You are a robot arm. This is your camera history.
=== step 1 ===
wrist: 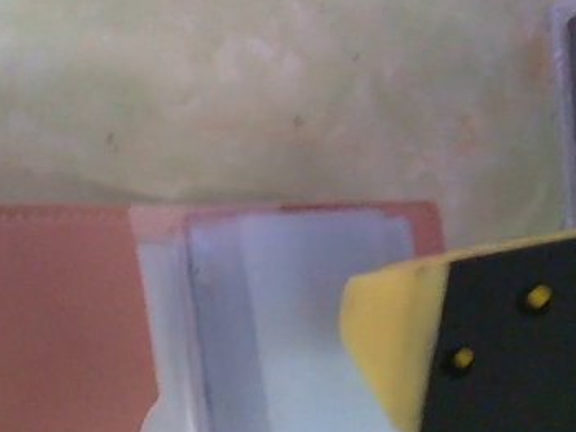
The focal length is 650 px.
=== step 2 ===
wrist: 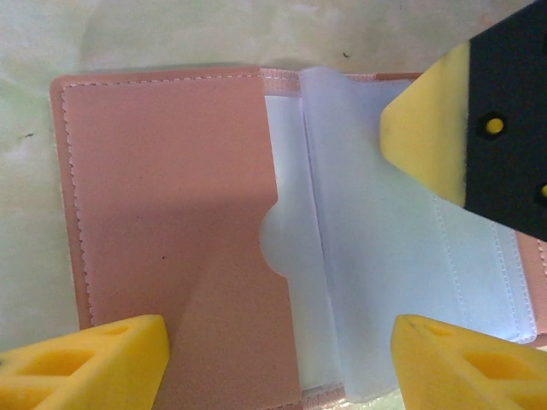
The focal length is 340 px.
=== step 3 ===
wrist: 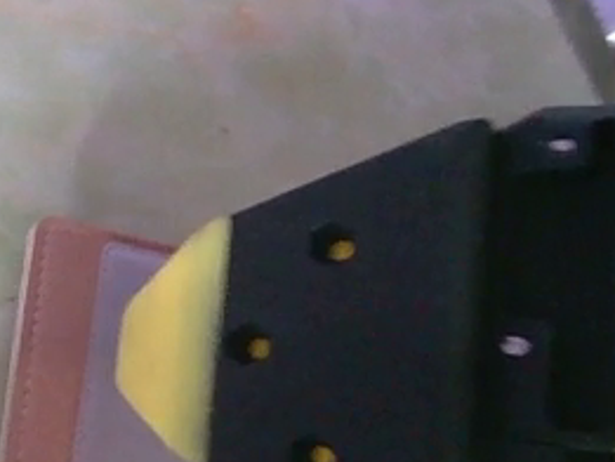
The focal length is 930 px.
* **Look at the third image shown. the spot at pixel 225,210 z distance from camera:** 23.1 centimeters.
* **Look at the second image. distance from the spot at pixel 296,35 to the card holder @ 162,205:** 7.3 centimeters.
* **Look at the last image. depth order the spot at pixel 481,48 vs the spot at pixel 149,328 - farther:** The spot at pixel 481,48.
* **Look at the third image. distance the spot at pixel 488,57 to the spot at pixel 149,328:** 18.7 centimeters.
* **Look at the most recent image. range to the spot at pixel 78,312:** 19.6 centimeters.
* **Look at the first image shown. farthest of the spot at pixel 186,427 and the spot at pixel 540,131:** The spot at pixel 540,131.
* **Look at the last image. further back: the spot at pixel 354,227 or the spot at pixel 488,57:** The spot at pixel 488,57.
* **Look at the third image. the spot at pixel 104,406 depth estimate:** 19.6 centimeters.
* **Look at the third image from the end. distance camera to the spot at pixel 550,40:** 24.7 centimeters.
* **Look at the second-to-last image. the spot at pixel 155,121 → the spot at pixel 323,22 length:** 6.8 centimeters.
